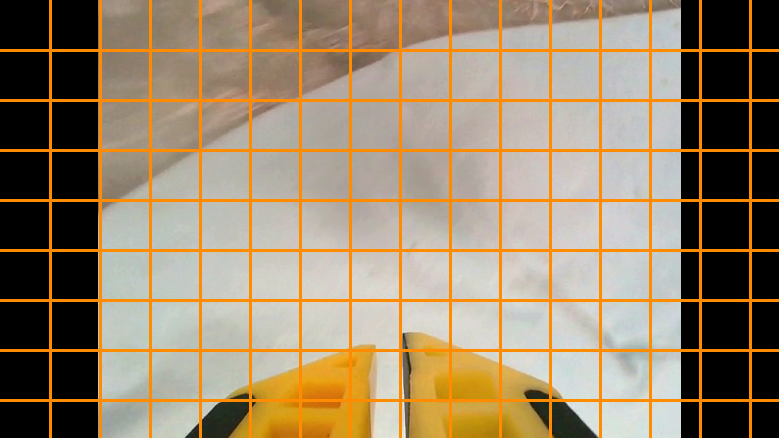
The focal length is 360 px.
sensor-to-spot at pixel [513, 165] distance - 138 millimeters.
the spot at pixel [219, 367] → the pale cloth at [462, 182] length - 115 millimeters.
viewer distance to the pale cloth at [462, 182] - 136 millimeters.
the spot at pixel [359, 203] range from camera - 131 millimeters.
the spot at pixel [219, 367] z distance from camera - 135 millimeters.
